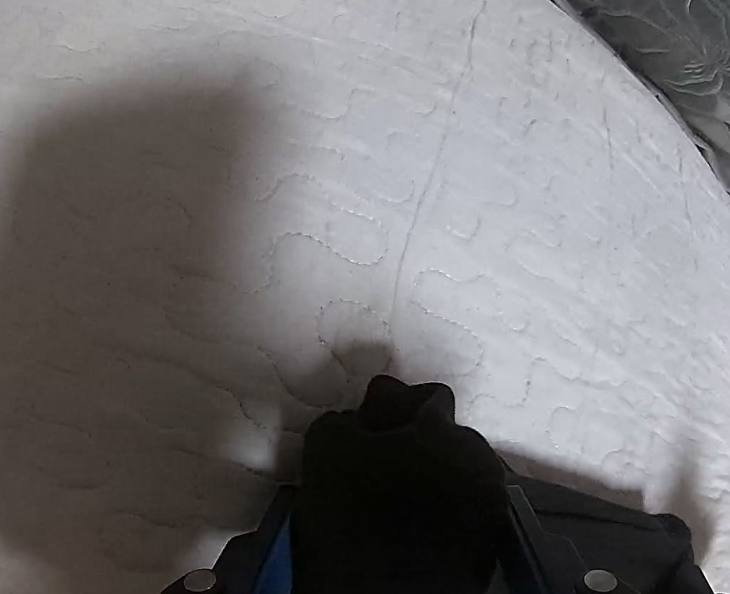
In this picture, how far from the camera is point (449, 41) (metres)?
0.198 m
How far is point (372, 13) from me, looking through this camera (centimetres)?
18.3 cm
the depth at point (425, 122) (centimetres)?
16.4 cm
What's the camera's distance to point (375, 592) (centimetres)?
8.7 cm
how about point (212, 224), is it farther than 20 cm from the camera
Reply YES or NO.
NO
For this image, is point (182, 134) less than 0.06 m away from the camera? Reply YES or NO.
NO
